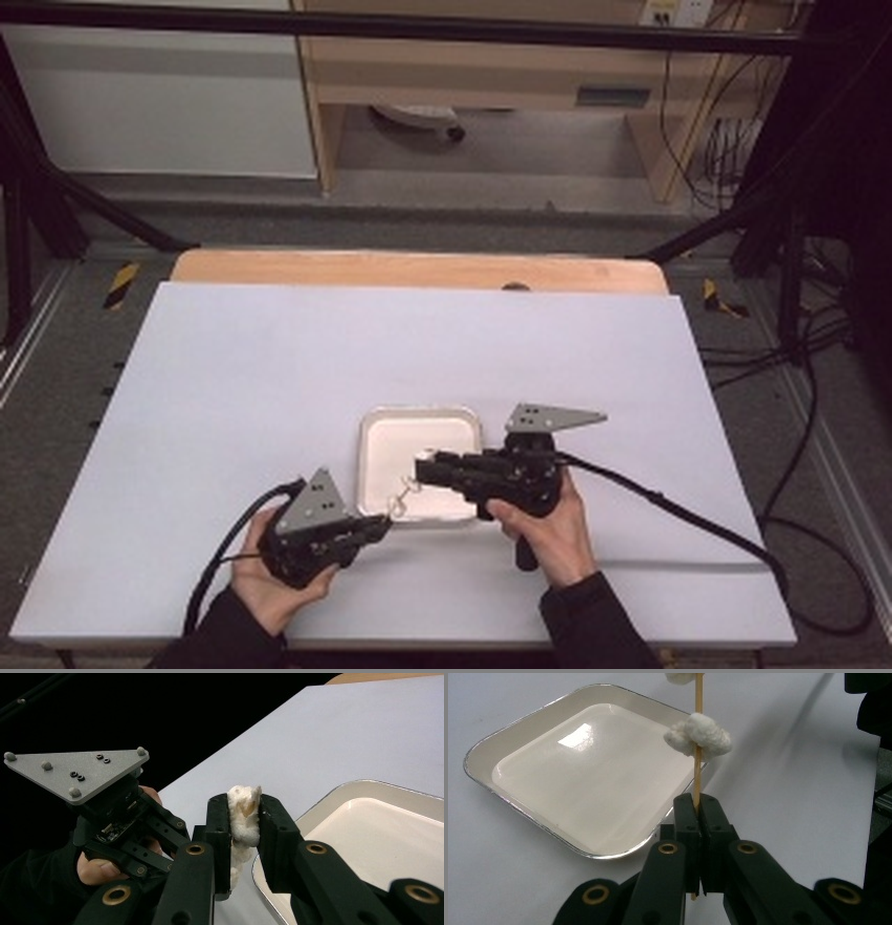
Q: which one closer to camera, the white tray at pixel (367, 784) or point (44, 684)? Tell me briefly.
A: That's the white tray at pixel (367, 784).
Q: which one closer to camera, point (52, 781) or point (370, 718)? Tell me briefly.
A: That's point (52, 781).
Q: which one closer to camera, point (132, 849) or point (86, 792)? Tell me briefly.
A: That's point (86, 792).
